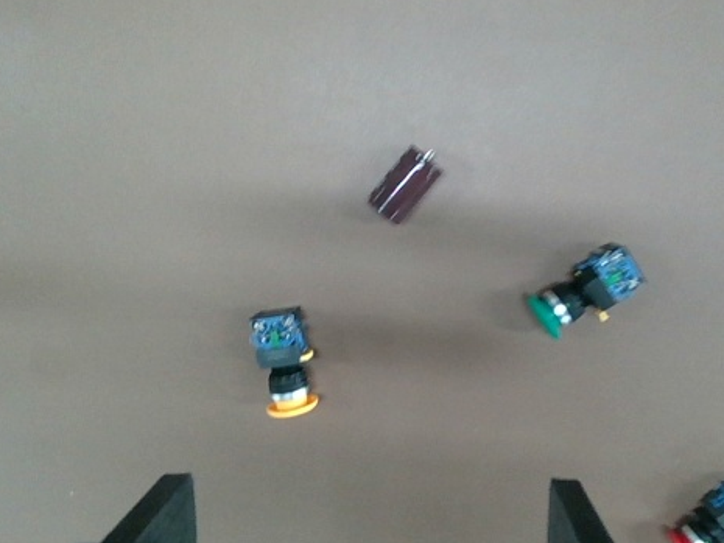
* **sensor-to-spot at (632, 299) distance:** 44.0 cm
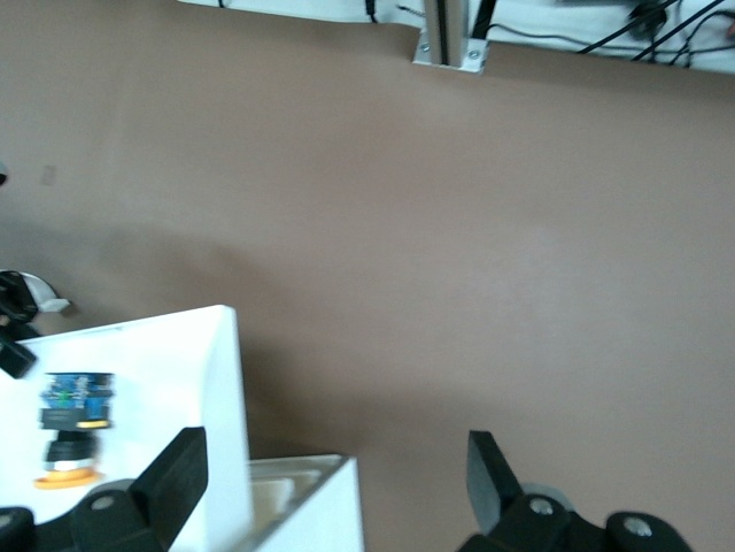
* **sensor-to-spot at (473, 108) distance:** 51.9 cm
